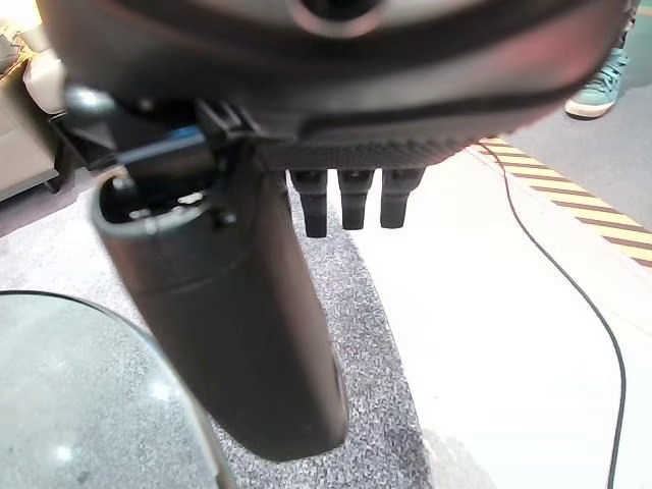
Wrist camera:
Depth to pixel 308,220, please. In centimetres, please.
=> around 13.7 cm
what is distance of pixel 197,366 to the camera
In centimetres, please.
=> around 6.3 cm
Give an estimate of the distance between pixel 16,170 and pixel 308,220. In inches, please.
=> around 55.3 in
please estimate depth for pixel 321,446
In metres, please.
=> around 0.088 m
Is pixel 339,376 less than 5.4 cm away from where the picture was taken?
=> no
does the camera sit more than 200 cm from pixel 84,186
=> no
